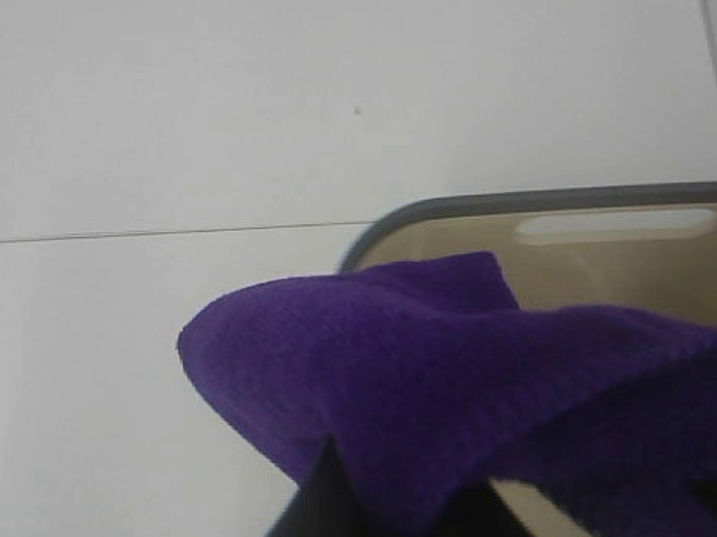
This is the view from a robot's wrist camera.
please estimate depth for point (553,33)
(Unit: millimeters) A rough figure will do. Answer in a sentence.
Answer: It's about 606 mm away.
How far does the camera sit from point (703,316) in millimeters? A rough figure will do. Tell me briefly.
Answer: 421 mm, roughly.
When you look at this photo, can you tell me which of the two, point (702,84) or point (635,279), is positioned farther away from the camera that took it? Answer in a sentence.
Answer: It would be point (702,84).
What is the depth separation between point (68,421) and point (65,87), the farther of the two in millimeters? A rough figure will do. Tell me briefly.
Answer: Around 95 mm deeper.
I want to know how far point (394,166) is from the camera. (Unit: millimeters) A rough figure will do. Answer in a sentence.
Answer: It's about 570 mm away.
